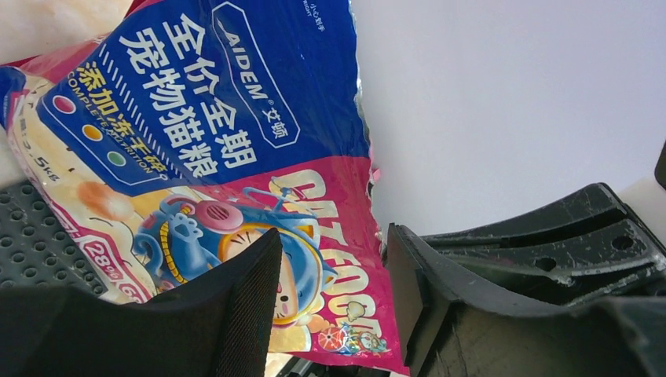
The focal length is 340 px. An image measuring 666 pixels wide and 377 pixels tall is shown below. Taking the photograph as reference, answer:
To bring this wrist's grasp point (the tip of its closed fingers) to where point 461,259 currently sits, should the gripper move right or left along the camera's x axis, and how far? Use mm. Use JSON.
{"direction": "right", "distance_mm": 64}

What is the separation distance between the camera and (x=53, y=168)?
0.725ft

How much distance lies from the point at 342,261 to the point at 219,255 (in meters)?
0.093

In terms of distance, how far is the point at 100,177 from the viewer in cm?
22.1

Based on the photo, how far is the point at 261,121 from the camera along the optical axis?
0.575 ft

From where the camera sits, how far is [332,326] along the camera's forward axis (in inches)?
9.67

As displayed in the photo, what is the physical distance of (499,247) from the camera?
18.2 centimetres

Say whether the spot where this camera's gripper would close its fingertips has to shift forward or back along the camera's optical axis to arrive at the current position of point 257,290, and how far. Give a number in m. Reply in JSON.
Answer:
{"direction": "back", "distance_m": 0.057}

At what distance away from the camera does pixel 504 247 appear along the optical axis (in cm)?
18.3

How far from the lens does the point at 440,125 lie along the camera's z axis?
68.2 centimetres

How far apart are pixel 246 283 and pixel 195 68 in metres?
0.133

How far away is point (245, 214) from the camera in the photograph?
0.733ft

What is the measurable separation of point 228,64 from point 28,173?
0.656ft

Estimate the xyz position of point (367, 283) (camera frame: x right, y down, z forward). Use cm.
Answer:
(2.0, 6.3, 22.6)

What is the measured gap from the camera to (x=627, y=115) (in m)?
0.519

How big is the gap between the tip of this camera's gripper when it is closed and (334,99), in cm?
6.0

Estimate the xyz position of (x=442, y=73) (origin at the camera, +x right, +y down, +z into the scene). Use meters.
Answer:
(0.196, -0.217, 0.638)

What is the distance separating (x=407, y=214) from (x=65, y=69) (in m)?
0.711

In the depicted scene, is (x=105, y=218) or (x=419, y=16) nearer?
(x=105, y=218)

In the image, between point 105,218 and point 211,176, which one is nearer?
point 211,176

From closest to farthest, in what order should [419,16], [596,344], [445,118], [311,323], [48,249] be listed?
[596,344] < [311,323] < [48,249] < [419,16] < [445,118]

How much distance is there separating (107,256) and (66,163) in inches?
3.63

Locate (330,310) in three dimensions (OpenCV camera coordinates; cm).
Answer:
(-0.6, 8.6, 24.0)

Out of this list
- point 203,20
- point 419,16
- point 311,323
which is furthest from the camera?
point 419,16

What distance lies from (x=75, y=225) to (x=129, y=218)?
5.2 cm

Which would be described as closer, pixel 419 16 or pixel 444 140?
pixel 419 16

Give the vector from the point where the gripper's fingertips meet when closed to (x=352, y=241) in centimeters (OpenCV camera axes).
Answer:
(0.8, 1.3, 5.9)
